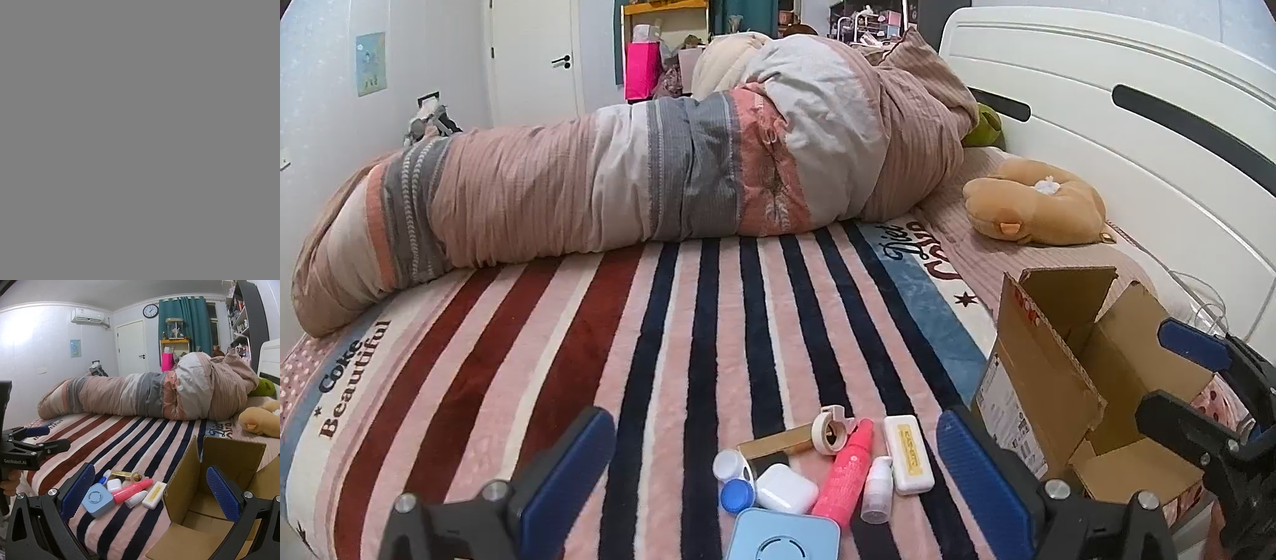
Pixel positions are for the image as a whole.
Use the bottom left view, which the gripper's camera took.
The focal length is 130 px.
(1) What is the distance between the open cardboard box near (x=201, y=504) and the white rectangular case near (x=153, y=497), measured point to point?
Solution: 123 millimeters.
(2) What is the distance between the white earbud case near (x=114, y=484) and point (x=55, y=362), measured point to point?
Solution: 2588 millimeters.
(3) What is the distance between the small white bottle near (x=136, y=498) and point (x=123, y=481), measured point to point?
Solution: 89 millimeters.
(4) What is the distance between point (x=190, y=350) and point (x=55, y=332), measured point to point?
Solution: 2805 millimeters.
